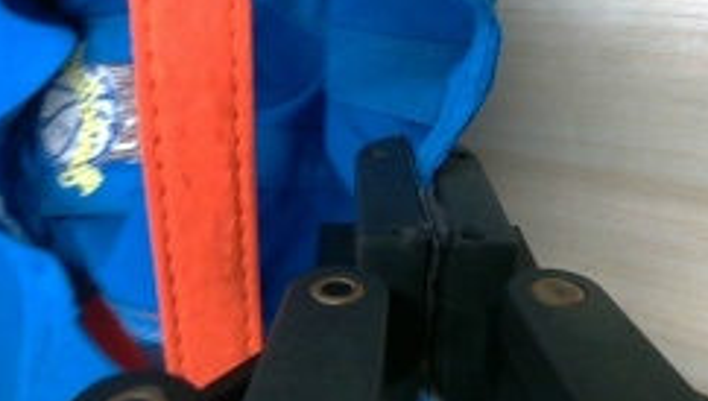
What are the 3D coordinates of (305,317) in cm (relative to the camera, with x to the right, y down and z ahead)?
(-0.5, 1.2, 6.9)

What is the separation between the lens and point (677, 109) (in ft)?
0.428

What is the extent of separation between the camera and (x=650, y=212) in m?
0.134

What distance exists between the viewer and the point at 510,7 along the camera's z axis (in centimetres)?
14.2

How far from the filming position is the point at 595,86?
0.137m

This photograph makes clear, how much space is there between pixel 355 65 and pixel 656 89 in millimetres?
67

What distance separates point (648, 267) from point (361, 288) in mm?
87

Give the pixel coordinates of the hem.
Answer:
[469, 74]

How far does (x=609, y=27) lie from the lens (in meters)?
0.134

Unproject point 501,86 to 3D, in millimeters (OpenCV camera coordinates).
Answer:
(34, -26, 145)

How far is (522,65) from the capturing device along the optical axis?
0.143 metres

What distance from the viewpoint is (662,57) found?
130mm

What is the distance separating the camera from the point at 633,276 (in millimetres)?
137
